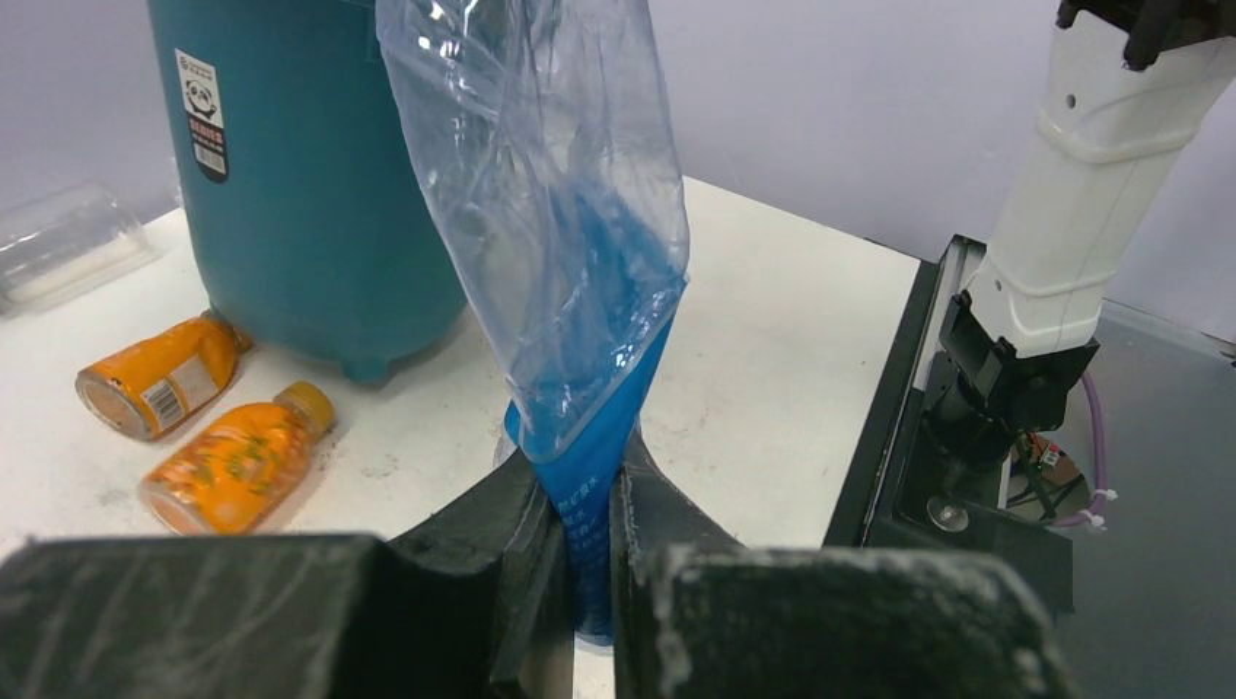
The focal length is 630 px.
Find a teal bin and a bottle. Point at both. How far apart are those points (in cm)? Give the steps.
Teal bin: at (324, 261), depth ≈ 38.2 cm
Bottle: at (212, 491), depth ≈ 37.7 cm
Offset in the image plane ≈ 15.4 cm
Depth offset = 38.2 - 37.7 = 0.5 cm
Distance = √(offset in the image plane² + depth offset²) = √(15.4² + 0.5²) = 15.4 cm
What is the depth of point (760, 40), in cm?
68.8
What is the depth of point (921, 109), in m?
0.654
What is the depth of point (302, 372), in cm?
51.6
